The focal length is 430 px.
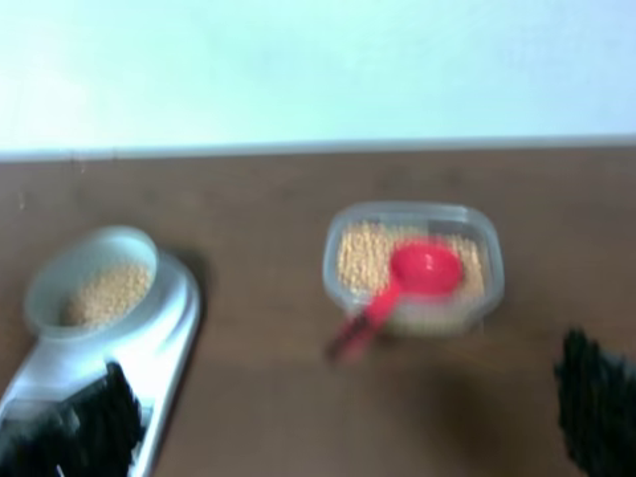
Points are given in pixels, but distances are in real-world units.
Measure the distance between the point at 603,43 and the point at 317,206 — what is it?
397mm

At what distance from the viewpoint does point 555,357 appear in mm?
383

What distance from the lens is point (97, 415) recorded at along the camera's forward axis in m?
0.080

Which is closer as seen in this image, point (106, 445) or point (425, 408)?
point (106, 445)

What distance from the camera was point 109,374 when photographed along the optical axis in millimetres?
87

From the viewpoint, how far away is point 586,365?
0.080 metres

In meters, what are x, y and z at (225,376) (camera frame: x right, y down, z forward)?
(-0.086, 0.130, 0.408)

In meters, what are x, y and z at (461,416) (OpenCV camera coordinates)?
(0.121, 0.150, 0.358)

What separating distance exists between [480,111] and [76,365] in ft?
1.834

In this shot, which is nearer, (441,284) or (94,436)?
(94,436)

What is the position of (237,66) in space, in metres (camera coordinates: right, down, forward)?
(-0.106, -0.228, 0.572)

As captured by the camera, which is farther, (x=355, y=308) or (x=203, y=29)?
(x=203, y=29)

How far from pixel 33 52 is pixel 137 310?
0.439m

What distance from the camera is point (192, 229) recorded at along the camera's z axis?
0.552m

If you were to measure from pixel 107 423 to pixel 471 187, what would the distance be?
1.748 feet

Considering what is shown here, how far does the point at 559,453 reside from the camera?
32.9 cm

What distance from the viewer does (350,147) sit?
2.090 ft

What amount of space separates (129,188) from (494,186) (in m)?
0.507

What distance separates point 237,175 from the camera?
24.40 inches

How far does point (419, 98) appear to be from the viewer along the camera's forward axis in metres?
0.576

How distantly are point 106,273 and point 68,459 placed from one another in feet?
1.348

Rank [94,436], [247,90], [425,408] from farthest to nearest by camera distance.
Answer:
[247,90] → [425,408] → [94,436]

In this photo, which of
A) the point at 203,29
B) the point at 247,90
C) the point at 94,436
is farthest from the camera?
the point at 247,90
